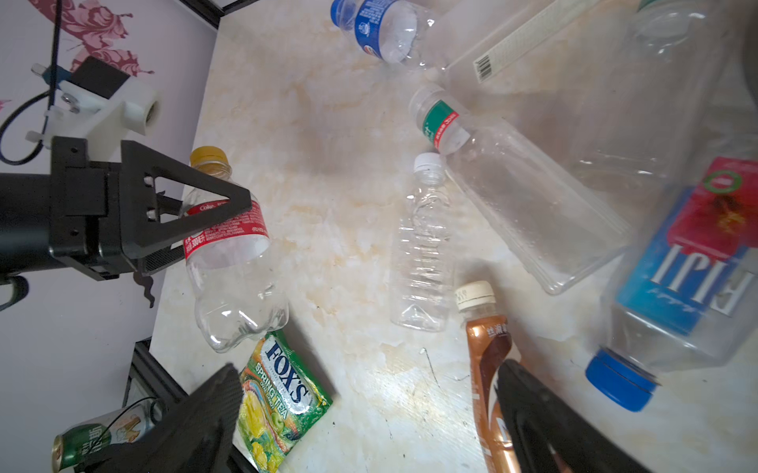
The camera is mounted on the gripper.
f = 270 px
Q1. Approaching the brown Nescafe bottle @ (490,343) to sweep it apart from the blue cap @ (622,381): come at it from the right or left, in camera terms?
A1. right

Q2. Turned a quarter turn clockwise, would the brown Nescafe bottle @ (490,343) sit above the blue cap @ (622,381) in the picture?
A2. yes

